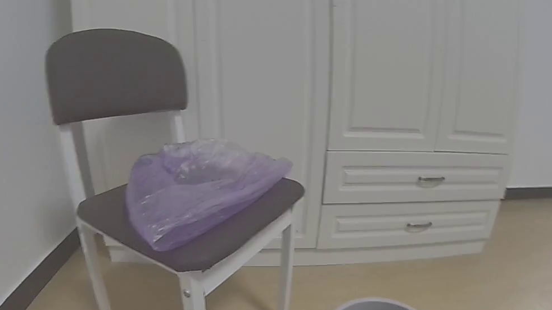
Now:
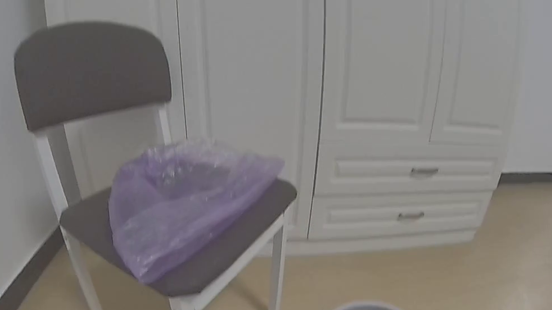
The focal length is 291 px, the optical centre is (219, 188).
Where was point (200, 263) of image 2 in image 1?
[211, 242]
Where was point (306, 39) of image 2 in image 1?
[313, 52]
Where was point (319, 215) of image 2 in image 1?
[327, 224]
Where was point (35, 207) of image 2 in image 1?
[52, 211]
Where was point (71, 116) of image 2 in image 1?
[93, 115]
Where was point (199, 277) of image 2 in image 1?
[209, 255]
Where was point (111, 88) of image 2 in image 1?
[131, 91]
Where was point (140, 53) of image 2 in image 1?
[158, 58]
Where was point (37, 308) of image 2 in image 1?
[45, 308]
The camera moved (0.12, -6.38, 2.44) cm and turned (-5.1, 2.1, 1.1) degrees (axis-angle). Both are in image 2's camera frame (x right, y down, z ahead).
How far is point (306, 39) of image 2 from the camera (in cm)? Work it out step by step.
Same point in image 1: (313, 52)
Lens distortion: too large to triangulate
Depth ≈ 72.6 cm
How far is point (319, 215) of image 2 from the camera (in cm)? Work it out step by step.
Same point in image 1: (327, 224)
Lens distortion: small
Corrected for the turn = (327, 224) rotated by (5.1, -2.1, -1.1) degrees = (315, 196)
Parallax in y = 196 - 215 = -19 px
Pixels from centre = 196 - 188 = 8 px
Depth = (focal length * move down - pixels from centre * move ahead) / parallax = (291 * (-6.38) - 8 * 2.44) / (-19) = (-1856.58 - 19.52) / (-19) = -1876.1 / (-19) = 98.7 cm
